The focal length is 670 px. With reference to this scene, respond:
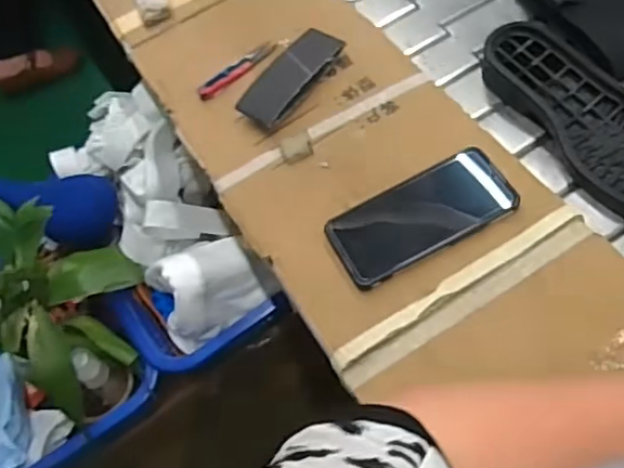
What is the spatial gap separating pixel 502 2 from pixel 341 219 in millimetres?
367

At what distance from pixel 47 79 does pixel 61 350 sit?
132.6cm

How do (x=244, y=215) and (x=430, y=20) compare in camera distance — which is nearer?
(x=244, y=215)

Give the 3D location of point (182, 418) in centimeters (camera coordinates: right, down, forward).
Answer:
(-17.3, 24.7, 90.5)

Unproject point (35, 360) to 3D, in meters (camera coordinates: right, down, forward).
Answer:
(-0.271, 0.124, 0.671)

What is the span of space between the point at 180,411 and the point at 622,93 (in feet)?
2.17

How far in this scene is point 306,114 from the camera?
688mm

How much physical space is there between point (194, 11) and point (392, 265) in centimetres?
43.0

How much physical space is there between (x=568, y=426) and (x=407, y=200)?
238 mm

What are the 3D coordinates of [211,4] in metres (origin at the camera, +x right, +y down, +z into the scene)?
(-0.120, -0.275, 0.809)

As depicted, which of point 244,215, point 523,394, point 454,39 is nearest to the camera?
point 523,394

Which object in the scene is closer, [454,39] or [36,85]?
[454,39]

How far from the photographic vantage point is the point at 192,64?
76.4 centimetres

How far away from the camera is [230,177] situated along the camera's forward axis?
0.67 meters

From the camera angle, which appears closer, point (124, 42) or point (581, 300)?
point (581, 300)

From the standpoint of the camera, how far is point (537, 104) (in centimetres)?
65.1

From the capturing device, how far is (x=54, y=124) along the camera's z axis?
185.1 centimetres

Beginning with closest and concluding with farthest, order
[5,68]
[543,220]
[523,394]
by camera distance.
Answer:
[523,394], [543,220], [5,68]

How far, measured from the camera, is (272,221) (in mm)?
628

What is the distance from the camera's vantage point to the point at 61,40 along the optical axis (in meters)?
1.84

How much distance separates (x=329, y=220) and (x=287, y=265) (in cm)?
5.8

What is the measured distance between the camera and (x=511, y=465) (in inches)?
19.00

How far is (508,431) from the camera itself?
490mm
